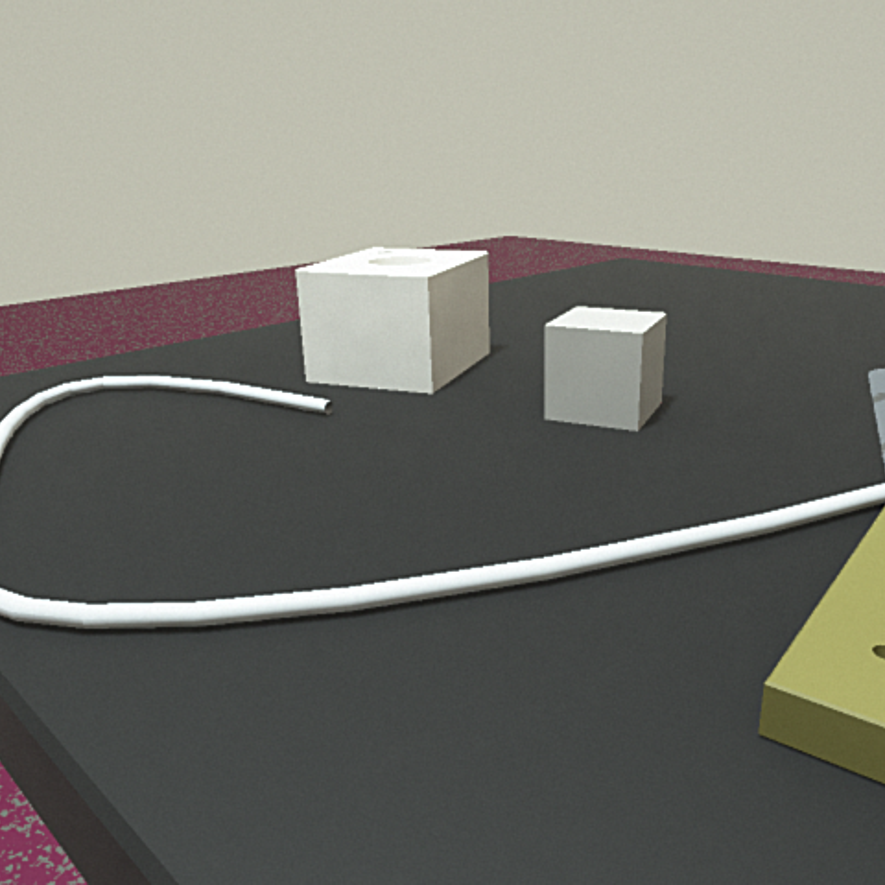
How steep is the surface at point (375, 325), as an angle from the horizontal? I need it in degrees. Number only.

90

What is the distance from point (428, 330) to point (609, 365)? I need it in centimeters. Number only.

7.7

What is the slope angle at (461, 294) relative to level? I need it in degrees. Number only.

90

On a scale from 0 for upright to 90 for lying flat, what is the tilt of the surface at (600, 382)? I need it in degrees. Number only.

0

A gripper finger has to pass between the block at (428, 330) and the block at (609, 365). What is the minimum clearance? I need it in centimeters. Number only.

5.2

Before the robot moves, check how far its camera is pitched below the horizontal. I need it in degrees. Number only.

20

